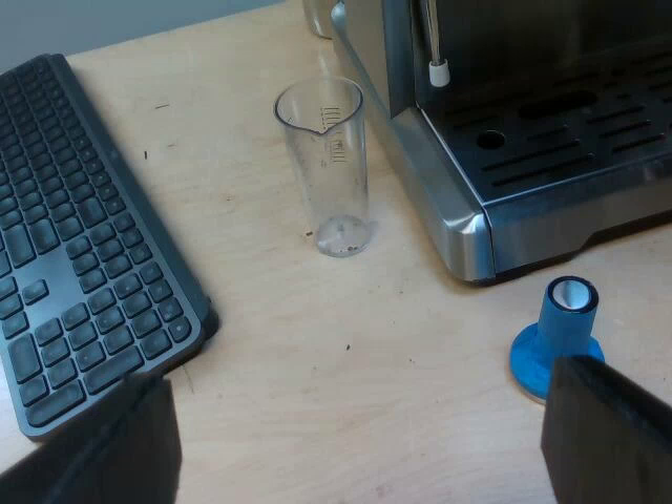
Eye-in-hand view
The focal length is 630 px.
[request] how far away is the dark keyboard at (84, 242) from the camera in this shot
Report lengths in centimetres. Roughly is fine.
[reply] 46cm.
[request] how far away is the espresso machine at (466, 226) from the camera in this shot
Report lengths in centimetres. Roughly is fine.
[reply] 38cm.
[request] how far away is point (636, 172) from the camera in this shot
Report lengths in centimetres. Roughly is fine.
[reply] 39cm.
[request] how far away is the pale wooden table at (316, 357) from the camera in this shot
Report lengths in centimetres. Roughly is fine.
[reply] 39cm.
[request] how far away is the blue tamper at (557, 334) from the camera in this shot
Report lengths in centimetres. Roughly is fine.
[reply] 32cm.
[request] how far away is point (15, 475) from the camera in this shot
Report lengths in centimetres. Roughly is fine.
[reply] 8cm.
